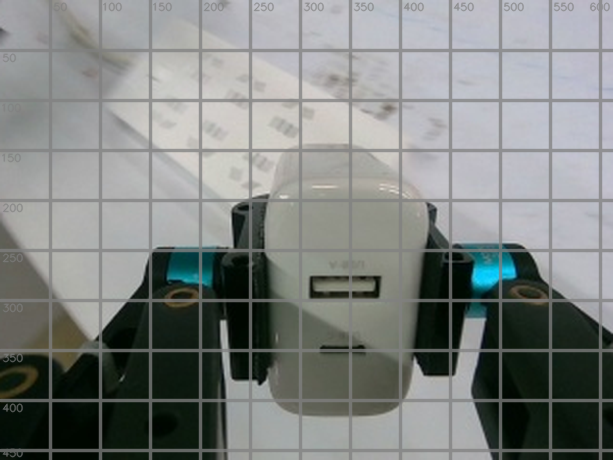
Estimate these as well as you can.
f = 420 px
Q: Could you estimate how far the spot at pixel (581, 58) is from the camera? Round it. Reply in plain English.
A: In this image, the depth of the spot at pixel (581, 58) is roughly 9 in.
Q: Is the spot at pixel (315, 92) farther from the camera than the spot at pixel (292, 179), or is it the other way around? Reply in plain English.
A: Between the spot at pixel (315, 92) and the spot at pixel (292, 179), the greater distance from the camera belongs to the spot at pixel (315, 92).
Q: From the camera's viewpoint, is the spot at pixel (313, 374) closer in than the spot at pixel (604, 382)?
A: No
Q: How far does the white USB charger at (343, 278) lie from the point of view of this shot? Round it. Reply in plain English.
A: The white USB charger at (343, 278) appears at a camera distance of 3 in.
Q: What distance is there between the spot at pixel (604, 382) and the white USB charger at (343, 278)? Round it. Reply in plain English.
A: Straight-line distance, the spot at pixel (604, 382) to the white USB charger at (343, 278): 2 in.
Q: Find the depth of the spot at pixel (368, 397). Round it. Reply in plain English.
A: Along the camera's viewing axis, the spot at pixel (368, 397) is 4 in out.
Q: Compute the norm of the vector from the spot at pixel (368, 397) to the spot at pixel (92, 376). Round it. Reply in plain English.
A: Taking depth into account, the spot at pixel (368, 397) and the spot at pixel (92, 376) are 2 in apart.
